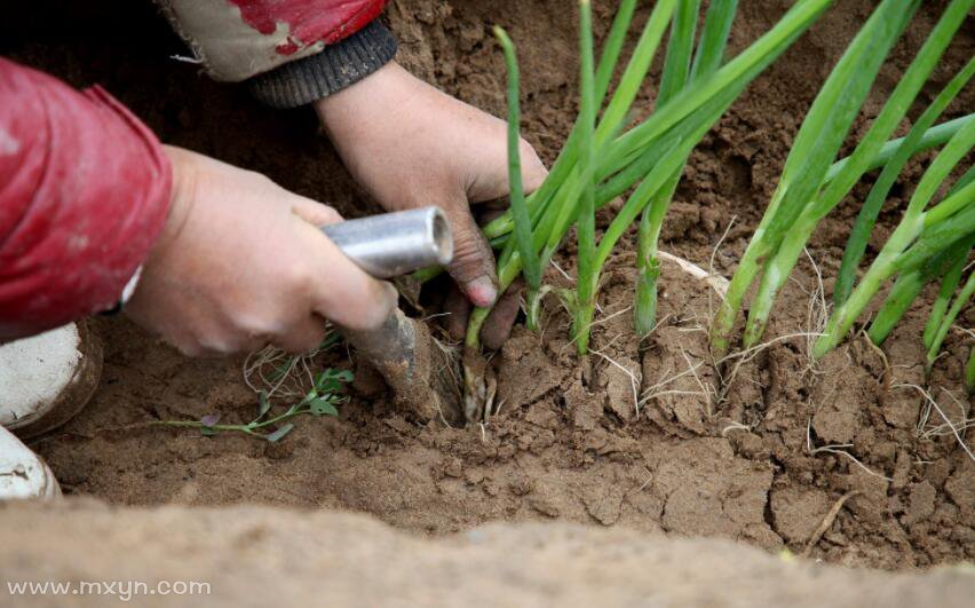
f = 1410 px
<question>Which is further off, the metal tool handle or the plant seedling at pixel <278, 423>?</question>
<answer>The plant seedling</answer>
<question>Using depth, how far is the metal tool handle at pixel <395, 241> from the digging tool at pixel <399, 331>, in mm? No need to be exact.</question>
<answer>103 mm</answer>
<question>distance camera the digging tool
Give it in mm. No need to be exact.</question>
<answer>619 mm</answer>
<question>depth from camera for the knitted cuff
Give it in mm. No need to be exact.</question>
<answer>626 mm</answer>
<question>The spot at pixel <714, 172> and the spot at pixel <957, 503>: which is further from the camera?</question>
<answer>The spot at pixel <714, 172></answer>
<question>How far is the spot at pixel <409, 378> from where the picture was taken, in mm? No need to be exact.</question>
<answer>632 mm</answer>
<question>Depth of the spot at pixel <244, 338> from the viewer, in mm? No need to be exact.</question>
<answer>549 mm</answer>
